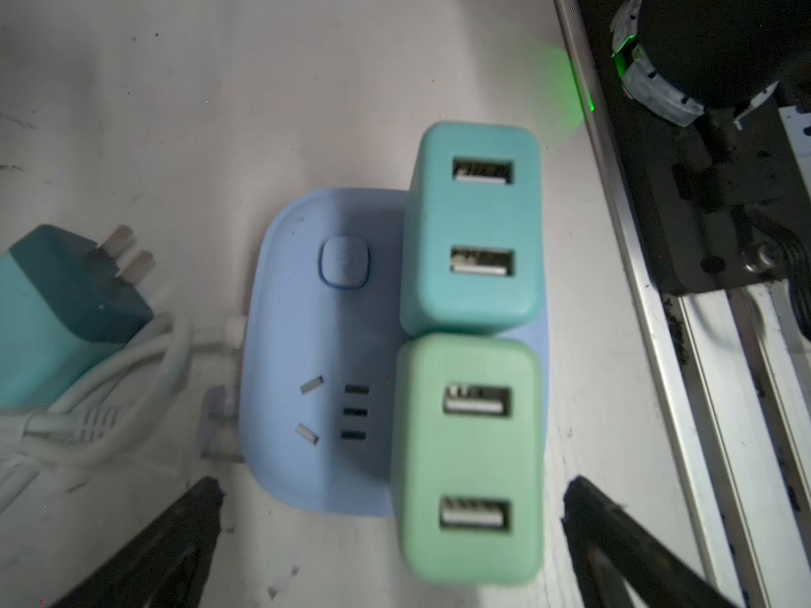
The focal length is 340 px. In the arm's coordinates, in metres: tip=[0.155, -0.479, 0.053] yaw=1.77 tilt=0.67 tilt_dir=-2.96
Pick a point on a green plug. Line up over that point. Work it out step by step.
Green plug: at (470, 462)
Spot straight below the gripper: (388, 494)
Gap right in the image ≈ 0.014 m
Gap up in the image ≈ 0.015 m
Image right, in the arm's axes = (cos(yaw), sin(yaw)) = (cos(1.77), sin(1.77)) = (-0.198, 0.980)
Image up, in the arm's axes = (-sin(yaw), cos(yaw)) = (-0.980, -0.198)
Move = gap right × image right + gap up × image up = 0.014 × (-0.198, 0.980) + 0.015 × (-0.980, -0.198) = (-0.017, 0.011) m
Target = tip + move = (0.155, -0.479) + (-0.017, 0.011) = (0.138, -0.468) m
Length of the move = √((-0.017)² + 0.011²) = 0.02025 m
Already lined up (within 0.02 m)? 0.02025 ≥ 0.02, so no
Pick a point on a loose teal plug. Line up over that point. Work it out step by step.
Loose teal plug: at (39, 320)
Spot straight below the gripper: (388, 494)
Gap right in the image ≈ -0.113 m
Gap up in the image ≈ 0.046 m
Image right, in the arm's axes = (cos(yaw), sin(yaw)) = (cos(1.77), sin(1.77)) = (-0.198, 0.980)
Image up, in the arm's axes = (-sin(yaw), cos(yaw)) = (-0.980, -0.198)
Move = gap right × image right + gap up × image up = -0.113 × (-0.198, 0.980) + 0.046 × (-0.980, -0.198) = (-0.023, -0.120) m
Target = tip + move = (0.155, -0.479) + (-0.023, -0.120) = (0.132, -0.599) m
Length of the move = √((-0.023)² + (-0.120)²) = 0.122 m
Already lined up (within 0.02 m)? 0.122 ≥ 0.02, so no
